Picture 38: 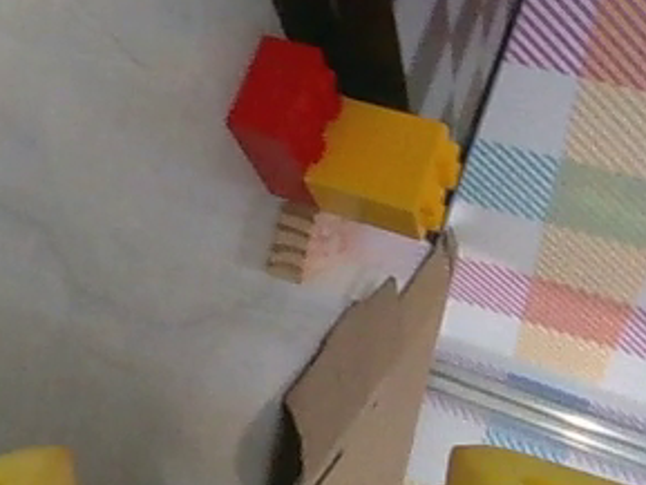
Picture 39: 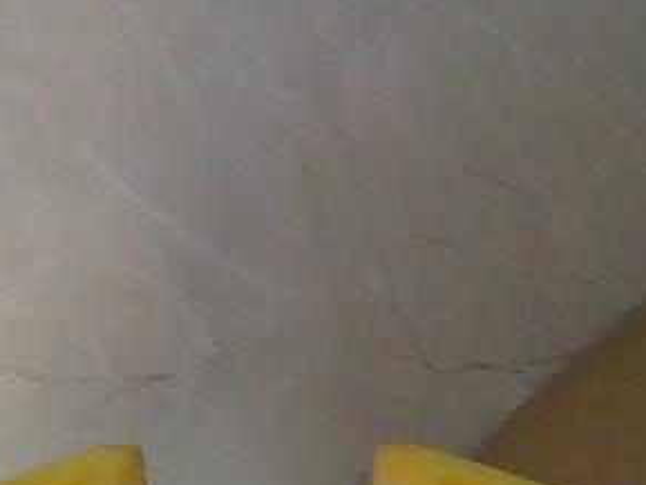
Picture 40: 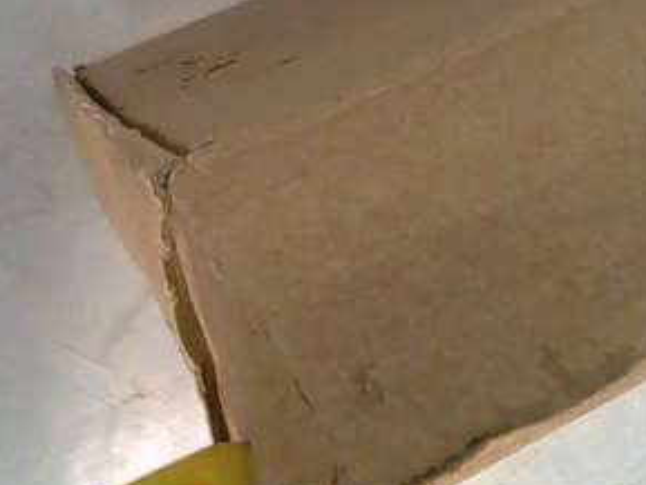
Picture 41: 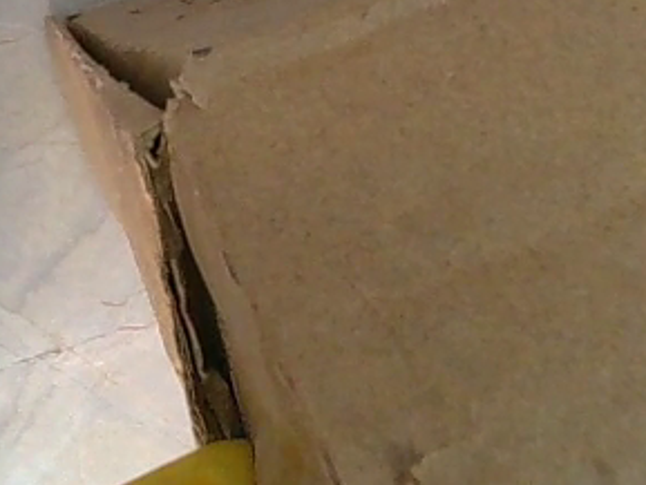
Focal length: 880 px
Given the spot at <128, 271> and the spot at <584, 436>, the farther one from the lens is the spot at <128, 271>.
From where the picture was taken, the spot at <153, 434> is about 0.270 m away.
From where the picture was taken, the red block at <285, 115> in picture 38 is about 0.261 m away.
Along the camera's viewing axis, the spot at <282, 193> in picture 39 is 0.182 m out.
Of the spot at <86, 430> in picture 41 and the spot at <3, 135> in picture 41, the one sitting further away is the spot at <86, 430> in picture 41.
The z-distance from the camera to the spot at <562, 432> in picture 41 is 0.079 m.
